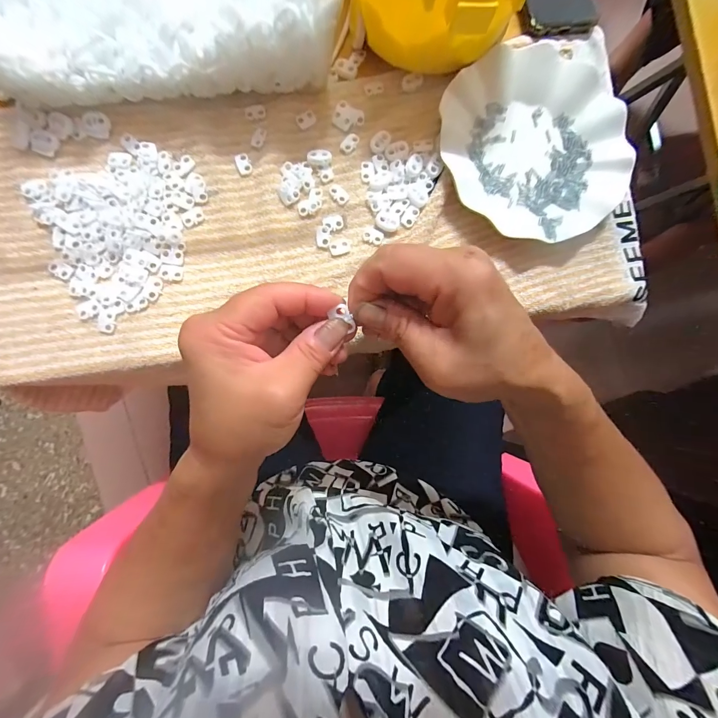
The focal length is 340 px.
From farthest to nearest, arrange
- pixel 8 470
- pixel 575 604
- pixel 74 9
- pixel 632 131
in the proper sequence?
pixel 632 131 > pixel 8 470 > pixel 74 9 > pixel 575 604

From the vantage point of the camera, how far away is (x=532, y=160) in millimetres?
335

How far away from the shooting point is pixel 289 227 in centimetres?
30.8

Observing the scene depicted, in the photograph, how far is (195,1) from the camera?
0.267m

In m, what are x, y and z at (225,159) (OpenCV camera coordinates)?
(-0.119, -0.179, 0.303)

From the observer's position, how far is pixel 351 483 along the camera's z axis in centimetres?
33.0

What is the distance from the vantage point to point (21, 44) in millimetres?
251

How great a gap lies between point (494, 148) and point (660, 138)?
889 millimetres

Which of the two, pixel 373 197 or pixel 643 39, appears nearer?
pixel 373 197

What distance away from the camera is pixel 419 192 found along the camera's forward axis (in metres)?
0.316

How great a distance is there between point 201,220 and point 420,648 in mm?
345

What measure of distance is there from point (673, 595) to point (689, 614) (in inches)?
0.43

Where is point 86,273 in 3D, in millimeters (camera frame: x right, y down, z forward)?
(-229, -72, 285)

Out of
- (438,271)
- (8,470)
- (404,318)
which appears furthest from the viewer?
(8,470)

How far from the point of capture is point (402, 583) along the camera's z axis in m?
0.202

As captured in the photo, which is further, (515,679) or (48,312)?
(48,312)

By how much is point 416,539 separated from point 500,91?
1.323ft

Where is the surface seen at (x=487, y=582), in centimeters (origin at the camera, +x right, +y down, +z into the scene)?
(7.4, 12.9, 19.5)

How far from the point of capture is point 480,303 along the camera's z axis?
0.148m

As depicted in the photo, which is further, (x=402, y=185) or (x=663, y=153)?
(x=663, y=153)

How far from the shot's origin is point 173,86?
277mm

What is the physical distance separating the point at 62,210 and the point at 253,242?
0.157 metres

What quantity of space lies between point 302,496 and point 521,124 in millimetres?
405
